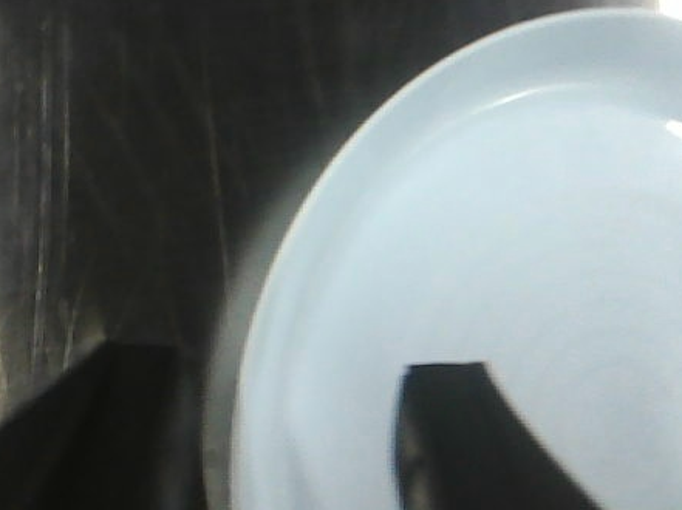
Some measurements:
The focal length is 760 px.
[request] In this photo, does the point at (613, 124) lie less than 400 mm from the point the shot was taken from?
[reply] yep
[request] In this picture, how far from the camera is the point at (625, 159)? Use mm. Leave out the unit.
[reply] 191
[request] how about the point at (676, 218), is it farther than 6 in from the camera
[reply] yep
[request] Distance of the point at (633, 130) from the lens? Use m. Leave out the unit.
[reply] 0.192
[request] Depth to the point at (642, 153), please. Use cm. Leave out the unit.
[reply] 19.2
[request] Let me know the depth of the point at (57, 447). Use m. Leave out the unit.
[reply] 0.079
